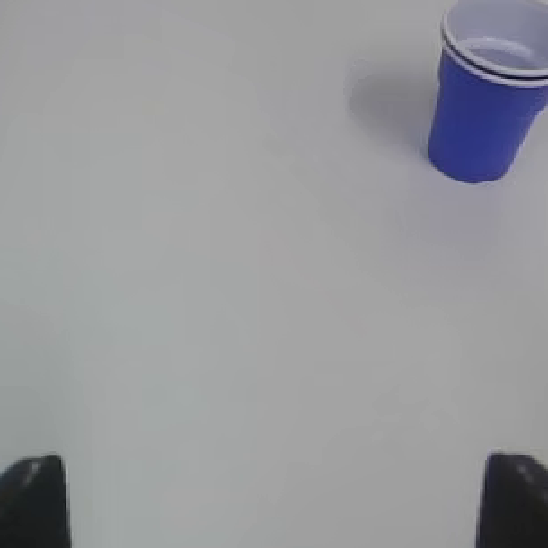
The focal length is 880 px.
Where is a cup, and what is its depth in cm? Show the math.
Position in the image: (511, 47)
Endpoints: (433, 162), (534, 0)
Size in the image = sqrt((534 - 433)^2 + (162 - 0)^2) = 191 px
Actual size ≈ 10.5 cm
Depth = focal length * actual size / size in the image = 880 * 10.5 / 191 = 48.4 cm
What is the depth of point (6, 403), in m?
0.40
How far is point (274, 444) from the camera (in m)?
0.40
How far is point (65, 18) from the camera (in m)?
0.59
